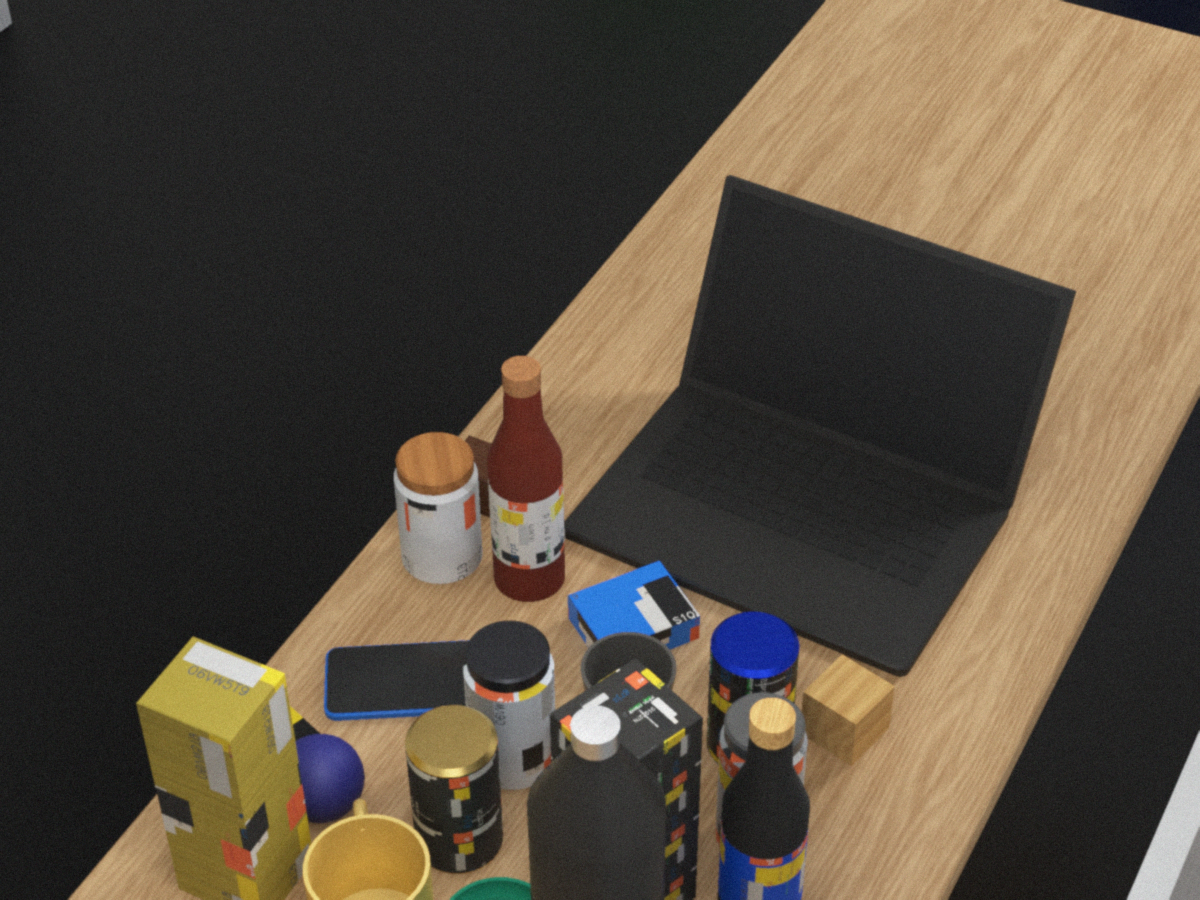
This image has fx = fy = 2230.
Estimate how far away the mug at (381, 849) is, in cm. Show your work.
Physical size ≈ 8.3 cm
Endpoints: (308, 849), (427, 849)
Size in pixels = 427 - 308 = 119 px
Depth = focal length × physical size / size in pixels = 2230 × 8.3 / 119 = 155.5 cm
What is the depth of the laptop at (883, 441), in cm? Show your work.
Physical size ≈ 32.3 cm
Endpoints: (685, 358), (1015, 496)
Size in pixels = √((1015 - 685)² + (496 - 358)²) = 358 px
Depth = focal length × physical size / size in pixels = 2230 × 32.3 / 358 = 201.2 cm
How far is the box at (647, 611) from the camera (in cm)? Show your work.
Physical size ≈ 9.1 cm
Endpoints: (581, 636), (685, 597)
Size in pixels = √((685 - 581)² + (636 - 597)²) = 111 px
Depth = focal length × physical size / size in pixels = 2230 × 9.1 / 111 = 182.8 cm
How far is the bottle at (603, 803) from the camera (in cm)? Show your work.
Physical size ≈ 8.6 cm
Endpoints: (527, 803), (665, 803)
Size in pixels = 665 - 527 = 138 px
Depth = focal length × physical size / size in pixels = 2230 × 8.6 / 138 = 139.0 cm
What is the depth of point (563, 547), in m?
1.84
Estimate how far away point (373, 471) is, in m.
3.04
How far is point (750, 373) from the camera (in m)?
1.99
